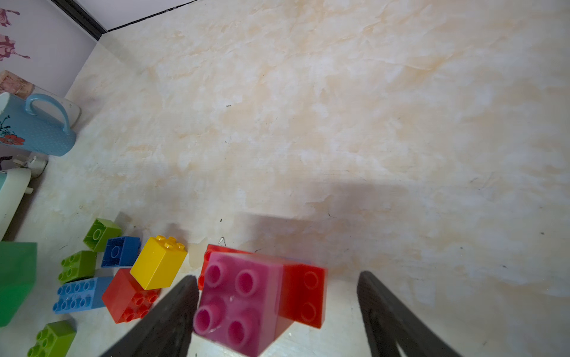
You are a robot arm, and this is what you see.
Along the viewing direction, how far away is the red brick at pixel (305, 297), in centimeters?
It's roughly 12.4 centimeters from the lens.
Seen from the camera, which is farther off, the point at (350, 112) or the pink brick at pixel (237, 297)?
The point at (350, 112) sits farther back.
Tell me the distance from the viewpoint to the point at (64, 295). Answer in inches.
Roughly 9.8 inches.
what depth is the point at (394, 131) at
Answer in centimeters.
Depth: 20.5 centimeters.
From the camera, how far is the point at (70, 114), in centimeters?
Around 43.5 centimeters.
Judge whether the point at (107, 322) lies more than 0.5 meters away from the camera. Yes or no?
No
